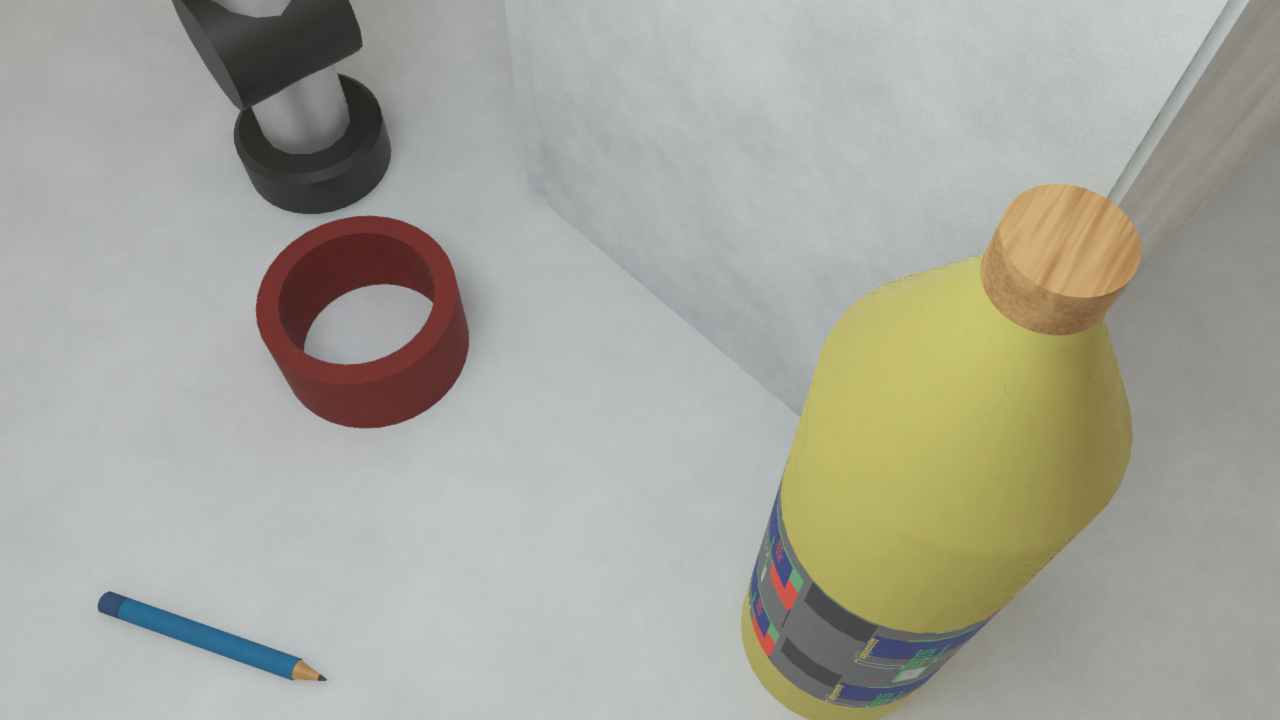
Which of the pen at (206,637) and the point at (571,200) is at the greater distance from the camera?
the point at (571,200)

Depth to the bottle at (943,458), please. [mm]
about 275 millimeters

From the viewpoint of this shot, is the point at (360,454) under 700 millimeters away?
yes

